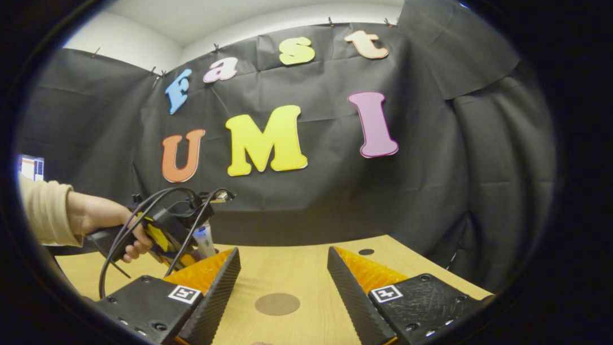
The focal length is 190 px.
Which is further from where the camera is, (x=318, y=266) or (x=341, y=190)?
(x=341, y=190)

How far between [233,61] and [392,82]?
0.954 m

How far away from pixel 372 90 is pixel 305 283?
0.813 meters

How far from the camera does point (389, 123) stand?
0.631 meters

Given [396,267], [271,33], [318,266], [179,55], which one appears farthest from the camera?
[179,55]

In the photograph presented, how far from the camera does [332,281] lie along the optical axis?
376 mm

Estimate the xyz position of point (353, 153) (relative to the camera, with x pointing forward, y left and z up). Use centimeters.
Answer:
(65.5, -17.6, 7.7)

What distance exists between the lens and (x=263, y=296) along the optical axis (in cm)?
31.6

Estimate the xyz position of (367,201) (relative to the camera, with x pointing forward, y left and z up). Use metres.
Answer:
(0.642, -0.228, -0.124)

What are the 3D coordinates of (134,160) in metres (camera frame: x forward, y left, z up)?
(0.809, 1.173, 0.086)

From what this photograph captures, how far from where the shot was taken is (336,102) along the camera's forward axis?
712mm

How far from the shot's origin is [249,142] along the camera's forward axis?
30.06 inches

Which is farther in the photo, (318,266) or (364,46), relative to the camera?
(364,46)

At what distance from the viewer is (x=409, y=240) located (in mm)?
593

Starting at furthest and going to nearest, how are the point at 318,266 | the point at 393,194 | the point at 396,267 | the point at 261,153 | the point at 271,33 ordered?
the point at 271,33, the point at 261,153, the point at 393,194, the point at 318,266, the point at 396,267

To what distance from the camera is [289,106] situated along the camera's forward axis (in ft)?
2.502

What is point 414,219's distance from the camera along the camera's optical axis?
0.597 m

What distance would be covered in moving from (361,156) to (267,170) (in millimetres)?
376

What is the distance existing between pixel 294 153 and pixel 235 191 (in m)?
0.306

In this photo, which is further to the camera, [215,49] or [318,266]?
[215,49]

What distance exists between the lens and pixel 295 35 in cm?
82.0

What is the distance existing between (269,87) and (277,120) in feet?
0.796

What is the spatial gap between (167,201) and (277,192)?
23.30 inches
